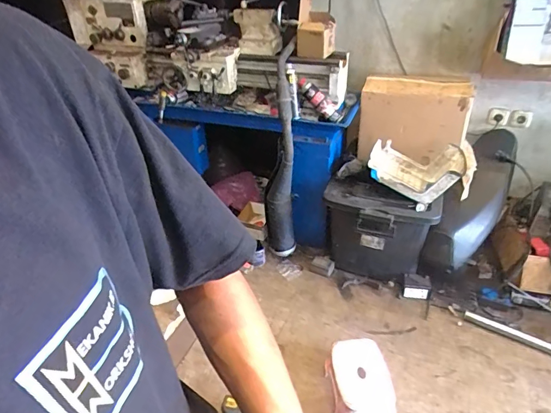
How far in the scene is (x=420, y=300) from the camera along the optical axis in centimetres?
184.0

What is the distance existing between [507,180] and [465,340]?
2.390 feet

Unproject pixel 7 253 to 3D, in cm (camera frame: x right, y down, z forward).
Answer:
(-12.0, 2.1, 18.0)

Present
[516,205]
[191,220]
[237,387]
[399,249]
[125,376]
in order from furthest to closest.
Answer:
1. [516,205]
2. [399,249]
3. [237,387]
4. [191,220]
5. [125,376]

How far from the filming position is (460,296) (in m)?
1.81

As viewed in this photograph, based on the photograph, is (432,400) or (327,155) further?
(327,155)

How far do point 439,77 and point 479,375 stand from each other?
1.39 meters

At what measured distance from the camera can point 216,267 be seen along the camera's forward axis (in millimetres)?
357

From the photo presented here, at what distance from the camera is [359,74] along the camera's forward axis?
2311 millimetres

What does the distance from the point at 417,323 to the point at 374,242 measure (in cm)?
39.4

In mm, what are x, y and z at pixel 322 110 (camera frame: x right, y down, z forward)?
(214, -439, 1836)

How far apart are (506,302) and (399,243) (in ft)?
1.75

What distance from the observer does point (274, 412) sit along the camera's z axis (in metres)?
0.34

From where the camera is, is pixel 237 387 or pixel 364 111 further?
pixel 364 111

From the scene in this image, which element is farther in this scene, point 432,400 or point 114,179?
point 432,400

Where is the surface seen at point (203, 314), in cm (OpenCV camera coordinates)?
(-7.3, 10.9, 40.5)

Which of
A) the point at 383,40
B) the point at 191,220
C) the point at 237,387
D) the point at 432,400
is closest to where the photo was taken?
the point at 191,220

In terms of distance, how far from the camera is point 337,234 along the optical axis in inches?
77.52

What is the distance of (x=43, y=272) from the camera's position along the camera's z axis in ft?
0.64

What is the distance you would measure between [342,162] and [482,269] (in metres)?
0.90

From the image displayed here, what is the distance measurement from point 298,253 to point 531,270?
1.07m

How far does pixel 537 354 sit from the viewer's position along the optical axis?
5.188 feet

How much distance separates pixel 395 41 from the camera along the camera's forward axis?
8.134 ft
